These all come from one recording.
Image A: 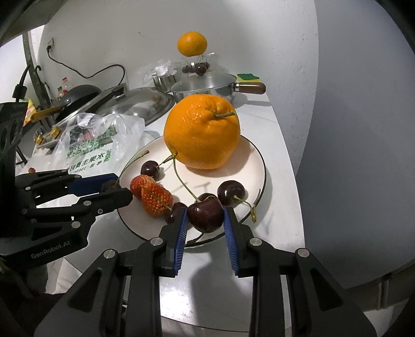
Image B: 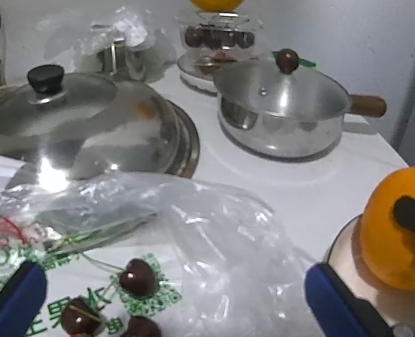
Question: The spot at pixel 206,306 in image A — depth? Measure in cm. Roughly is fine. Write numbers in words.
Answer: ten centimetres

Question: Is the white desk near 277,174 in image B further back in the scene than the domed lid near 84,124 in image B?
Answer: yes

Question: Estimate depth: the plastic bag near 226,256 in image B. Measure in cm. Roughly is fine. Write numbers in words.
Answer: nineteen centimetres

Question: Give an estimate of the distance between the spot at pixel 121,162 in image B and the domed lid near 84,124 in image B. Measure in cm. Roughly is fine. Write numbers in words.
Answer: five centimetres

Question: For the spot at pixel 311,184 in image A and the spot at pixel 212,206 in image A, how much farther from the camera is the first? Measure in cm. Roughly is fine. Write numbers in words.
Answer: thirty-two centimetres

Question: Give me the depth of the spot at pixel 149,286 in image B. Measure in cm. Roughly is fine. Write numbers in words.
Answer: twenty centimetres

